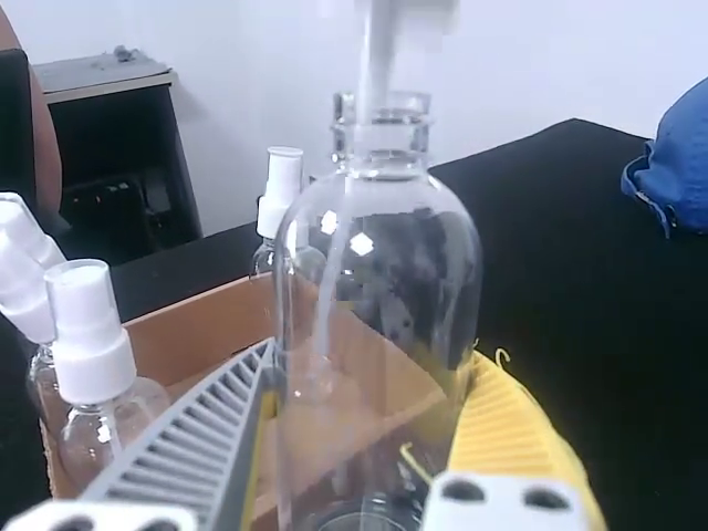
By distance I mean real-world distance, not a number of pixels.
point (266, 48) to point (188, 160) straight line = 49.8 centimeters
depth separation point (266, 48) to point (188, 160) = 32.1 centimeters
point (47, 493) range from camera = 25.9 centimeters
